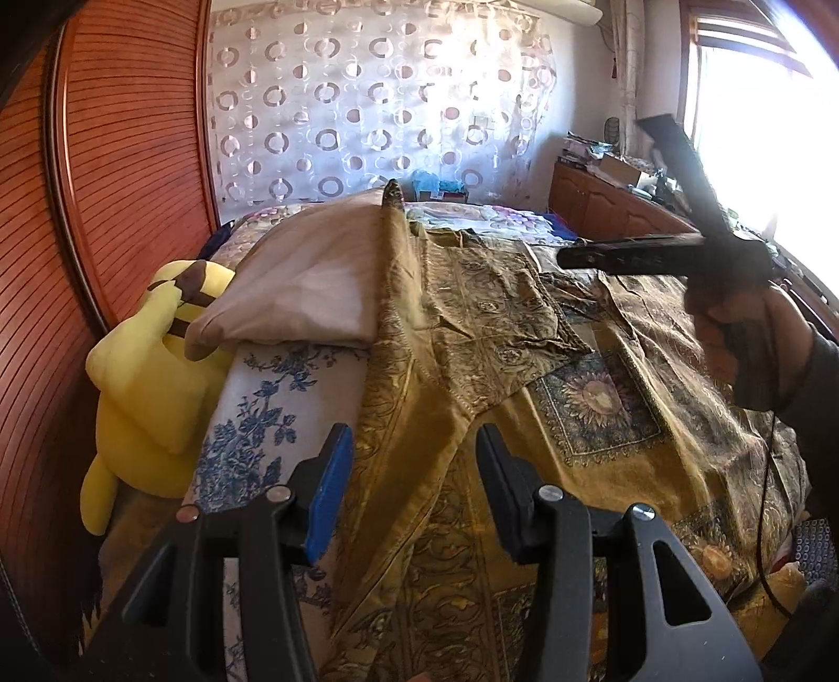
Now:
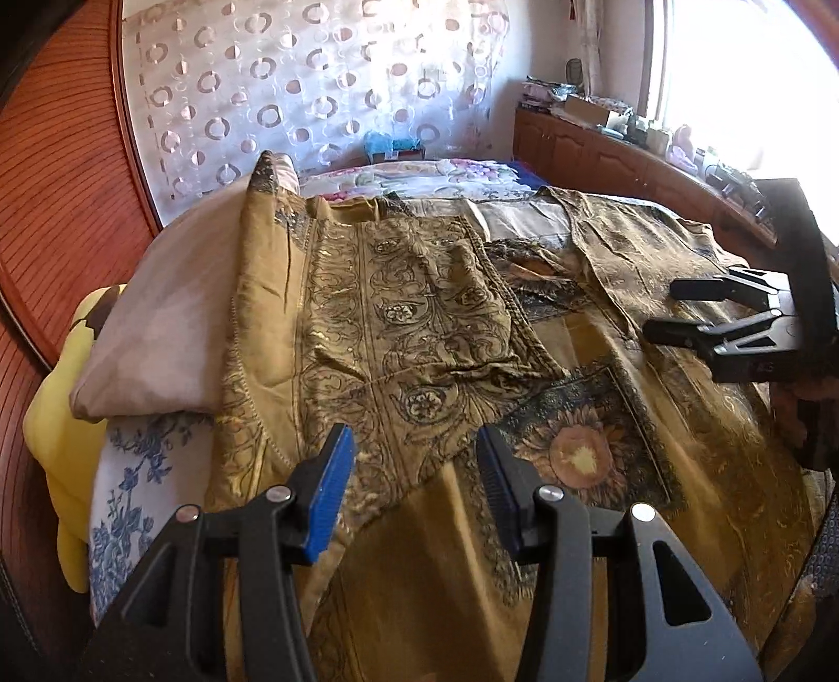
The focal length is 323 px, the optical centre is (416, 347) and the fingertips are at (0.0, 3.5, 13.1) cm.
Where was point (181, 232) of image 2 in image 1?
[314, 223]
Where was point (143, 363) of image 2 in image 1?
[304, 303]
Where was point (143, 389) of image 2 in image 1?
[306, 319]
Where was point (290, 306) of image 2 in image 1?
[416, 289]
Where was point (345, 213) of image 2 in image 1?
[437, 238]
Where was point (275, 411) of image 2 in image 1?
[418, 344]
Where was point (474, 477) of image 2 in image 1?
[541, 396]
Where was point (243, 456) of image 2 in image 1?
[400, 364]
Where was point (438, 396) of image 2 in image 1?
[517, 352]
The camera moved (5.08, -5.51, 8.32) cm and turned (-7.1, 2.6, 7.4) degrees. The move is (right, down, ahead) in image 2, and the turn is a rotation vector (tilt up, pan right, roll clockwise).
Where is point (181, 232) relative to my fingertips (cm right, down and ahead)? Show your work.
Match in image 1: (314, 223)
Lens distortion: too large to triangulate
Depth by eye ≈ 19.6 cm
Right of the camera ≈ -19.0 cm
Down from the camera ≈ -9.3 cm
From the fingertips = (right, down, depth) − fingertips = (-19.0, -9.3, 19.6) − (0.0, 3.5, 13.1) = (-19.0, -12.8, 6.5) cm
Is that point where the fingertips would close? no
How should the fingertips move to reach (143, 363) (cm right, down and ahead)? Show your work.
Match in image 1: (304, 303)
Lens distortion: too large to triangulate
Depth by eye ≈ 12.7 cm
Right of the camera ≈ -14.7 cm
Down from the camera ≈ 0.9 cm
From the fingertips = (right, down, depth) − fingertips = (-14.7, 0.9, 12.7) − (0.0, 3.5, 13.1) = (-14.7, -2.6, -0.4) cm
Is that point where the fingertips would close? no
